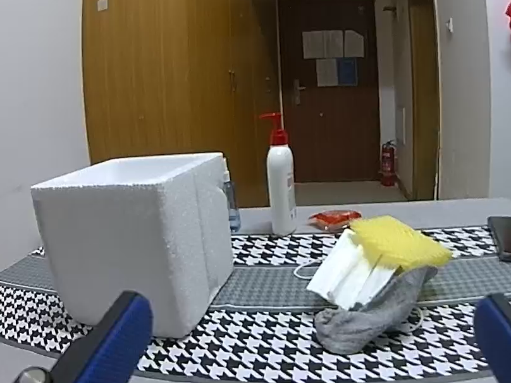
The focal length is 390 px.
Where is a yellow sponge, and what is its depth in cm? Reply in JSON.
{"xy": [396, 239], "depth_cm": 43.5}
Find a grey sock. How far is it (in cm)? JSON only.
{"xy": [367, 316], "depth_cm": 34.8}
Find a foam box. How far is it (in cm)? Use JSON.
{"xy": [135, 234], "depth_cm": 33.0}
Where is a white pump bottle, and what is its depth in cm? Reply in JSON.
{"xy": [280, 189], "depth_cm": 62.6}
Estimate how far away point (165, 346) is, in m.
0.345
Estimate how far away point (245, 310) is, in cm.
41.5
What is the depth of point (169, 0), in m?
1.534
